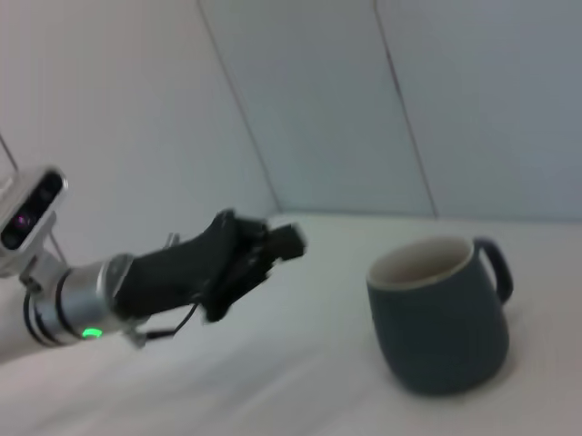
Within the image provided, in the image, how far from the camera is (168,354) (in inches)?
24.83

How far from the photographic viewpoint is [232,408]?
0.48 m

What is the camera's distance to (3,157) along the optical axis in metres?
0.80

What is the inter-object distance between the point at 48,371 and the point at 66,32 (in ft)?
1.62

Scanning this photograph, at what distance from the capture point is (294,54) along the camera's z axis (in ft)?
2.64

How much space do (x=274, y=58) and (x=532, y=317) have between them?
22.25 inches

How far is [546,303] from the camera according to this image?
0.46m

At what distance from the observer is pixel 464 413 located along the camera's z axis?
37.2cm

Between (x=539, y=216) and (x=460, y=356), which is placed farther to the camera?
(x=539, y=216)

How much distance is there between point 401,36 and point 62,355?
0.60 meters

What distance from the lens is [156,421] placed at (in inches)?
19.85

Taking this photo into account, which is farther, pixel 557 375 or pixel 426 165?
pixel 426 165

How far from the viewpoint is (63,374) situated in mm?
686

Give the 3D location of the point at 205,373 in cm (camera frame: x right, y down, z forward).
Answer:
(-9.1, 15.6, 55.6)

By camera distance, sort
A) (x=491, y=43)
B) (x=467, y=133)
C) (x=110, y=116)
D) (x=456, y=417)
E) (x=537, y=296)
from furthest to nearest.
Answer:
(x=110, y=116) → (x=467, y=133) → (x=491, y=43) → (x=537, y=296) → (x=456, y=417)

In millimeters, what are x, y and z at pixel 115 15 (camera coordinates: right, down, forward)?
(-286, -321, 875)

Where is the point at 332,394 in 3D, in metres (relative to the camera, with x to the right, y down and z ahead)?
(0.028, 0.141, 0.445)

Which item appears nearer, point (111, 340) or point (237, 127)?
point (111, 340)

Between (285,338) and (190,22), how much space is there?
0.62 meters

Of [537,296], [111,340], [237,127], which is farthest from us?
[237,127]

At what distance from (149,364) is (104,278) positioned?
217 mm

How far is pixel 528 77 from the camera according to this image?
54.0 centimetres

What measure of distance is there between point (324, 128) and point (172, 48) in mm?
307
